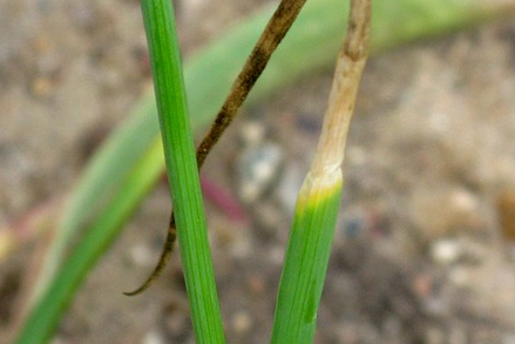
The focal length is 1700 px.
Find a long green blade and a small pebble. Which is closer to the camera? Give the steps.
Long green blade: at (143, 164), depth ≈ 29.4 cm
Small pebble: at (445, 211), depth ≈ 35.3 cm
Depths: 29.4 < 35.3
Closer to the camera: long green blade
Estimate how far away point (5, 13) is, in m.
0.384
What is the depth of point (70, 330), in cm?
34.8
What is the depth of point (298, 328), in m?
0.193
